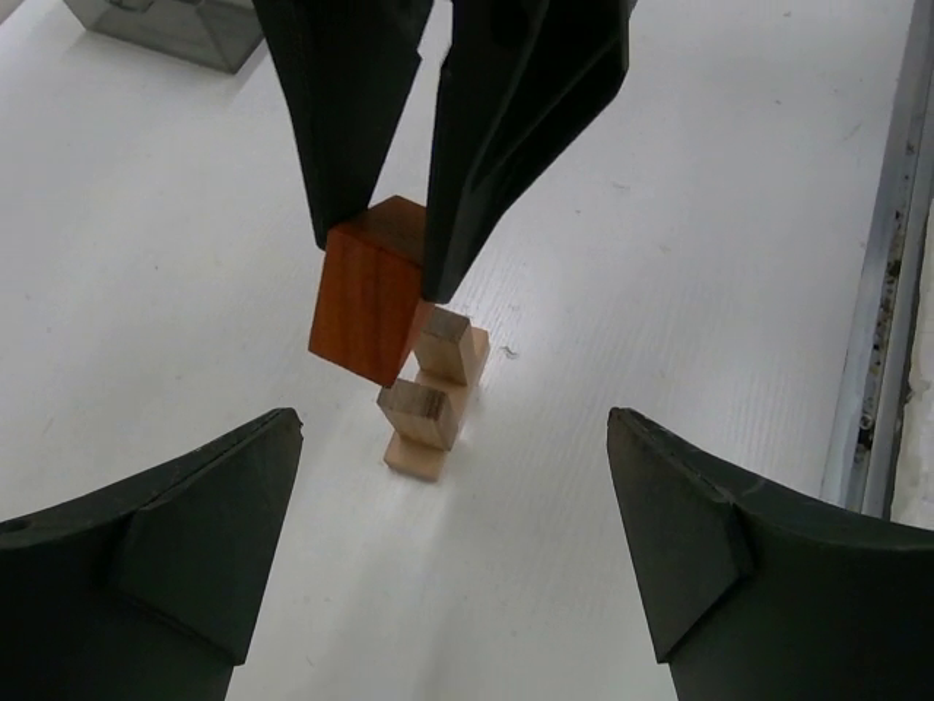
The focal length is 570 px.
- Check the length of the orange block at pixel (371, 313). Round it.
- 6 cm
- How far back from the lens is the small tan block at pixel (419, 412)? Round it.
- 25 cm
